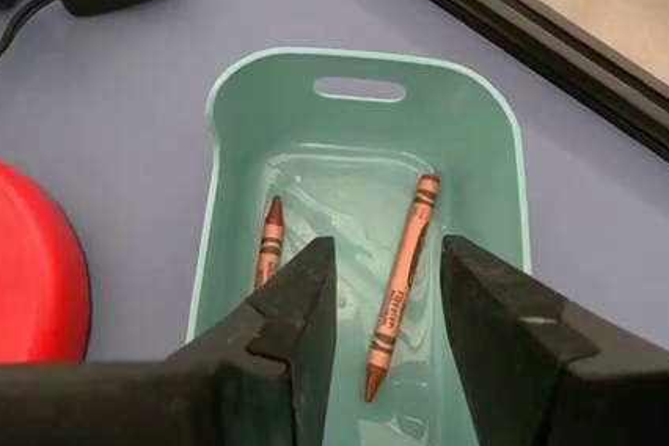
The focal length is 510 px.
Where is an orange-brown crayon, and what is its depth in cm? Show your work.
Pixel: (426, 197)
Endpoints: (367, 401), (431, 174)
Span in pixels = sqrt((431 - 367)^2 + (401 - 174)^2) = 236 px
Physical span: about 9.3 cm
Depth = focal length * physical span / span in pixels = 510 * 9.3 / 236 = 20.1 cm
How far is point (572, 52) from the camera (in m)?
0.232
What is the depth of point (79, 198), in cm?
21.5
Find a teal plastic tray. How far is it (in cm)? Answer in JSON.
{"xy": [335, 151], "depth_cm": 22.1}
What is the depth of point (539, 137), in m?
0.236
